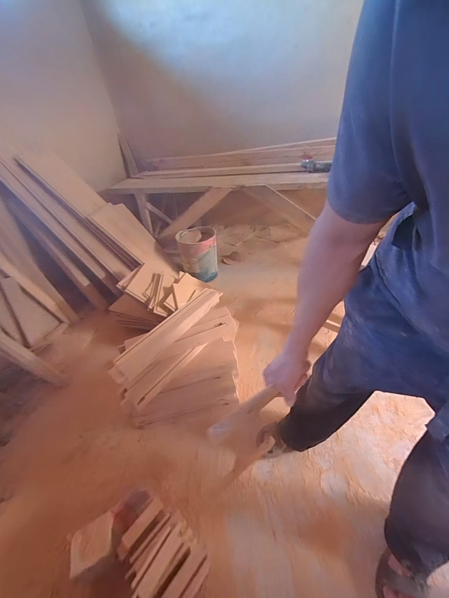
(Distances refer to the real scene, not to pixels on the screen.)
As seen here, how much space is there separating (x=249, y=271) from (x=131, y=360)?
4.536 feet

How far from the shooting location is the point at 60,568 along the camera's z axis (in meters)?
0.770

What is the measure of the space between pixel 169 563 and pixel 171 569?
0.056 ft

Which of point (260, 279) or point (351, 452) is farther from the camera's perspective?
point (260, 279)

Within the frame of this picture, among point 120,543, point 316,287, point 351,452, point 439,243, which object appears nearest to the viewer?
point 439,243

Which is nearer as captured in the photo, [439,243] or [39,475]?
[439,243]

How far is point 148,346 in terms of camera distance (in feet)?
2.865

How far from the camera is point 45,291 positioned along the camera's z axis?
4.934ft

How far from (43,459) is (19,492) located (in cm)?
11.6

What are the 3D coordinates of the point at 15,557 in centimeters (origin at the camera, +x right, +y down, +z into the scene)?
(-66.1, 81.7, 78.6)

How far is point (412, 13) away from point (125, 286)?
139.5 cm

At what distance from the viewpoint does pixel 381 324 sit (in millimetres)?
514

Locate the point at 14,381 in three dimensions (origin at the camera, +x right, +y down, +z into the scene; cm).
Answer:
(-98.7, 38.7, 116.9)

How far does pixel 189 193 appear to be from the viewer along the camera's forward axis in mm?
1748

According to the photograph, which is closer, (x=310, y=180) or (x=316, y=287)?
(x=316, y=287)

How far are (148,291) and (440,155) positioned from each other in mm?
1355

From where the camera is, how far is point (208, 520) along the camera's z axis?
799mm

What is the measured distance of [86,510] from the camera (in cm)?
87.5

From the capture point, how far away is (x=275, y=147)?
176.1 centimetres

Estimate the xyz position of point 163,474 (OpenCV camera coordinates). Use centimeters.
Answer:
(-22.8, 65.4, 92.4)

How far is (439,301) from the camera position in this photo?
0.375 meters

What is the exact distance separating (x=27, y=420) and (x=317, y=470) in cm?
124.5

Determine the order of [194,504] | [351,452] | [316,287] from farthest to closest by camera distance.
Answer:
1. [351,452]
2. [194,504]
3. [316,287]
